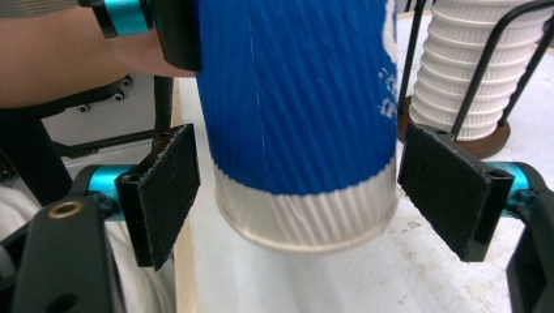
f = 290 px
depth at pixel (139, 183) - 7.8 centimeters.
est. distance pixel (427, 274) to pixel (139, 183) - 18.4 centimeters.
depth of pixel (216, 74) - 6.7 centimeters.
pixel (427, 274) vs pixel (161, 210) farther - Pixel (427, 274).
